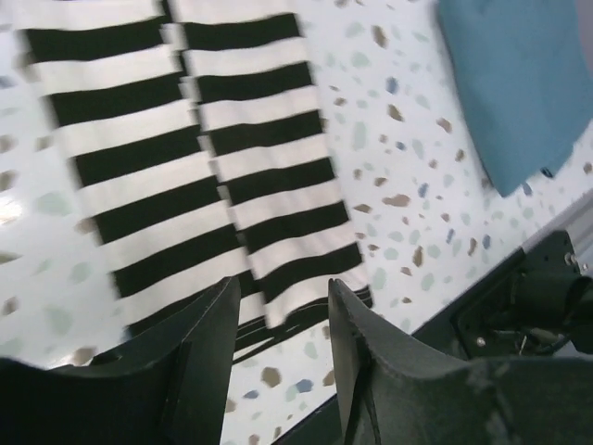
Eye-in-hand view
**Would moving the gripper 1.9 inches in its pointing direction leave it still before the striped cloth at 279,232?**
Yep

